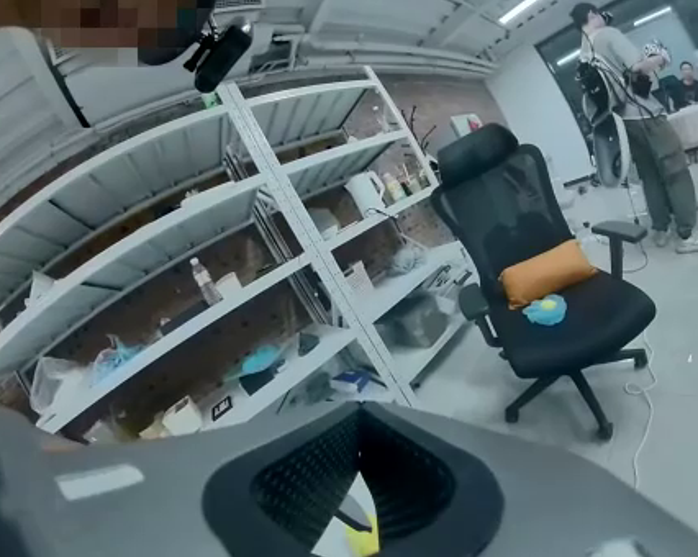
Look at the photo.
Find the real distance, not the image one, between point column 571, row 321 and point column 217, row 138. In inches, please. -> 70.5
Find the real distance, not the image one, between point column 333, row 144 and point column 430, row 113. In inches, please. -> 59.5
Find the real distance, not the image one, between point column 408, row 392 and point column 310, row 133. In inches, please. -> 76.1
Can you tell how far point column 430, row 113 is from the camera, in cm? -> 256.7
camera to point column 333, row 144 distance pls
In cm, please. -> 195.1
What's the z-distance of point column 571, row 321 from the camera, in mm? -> 591
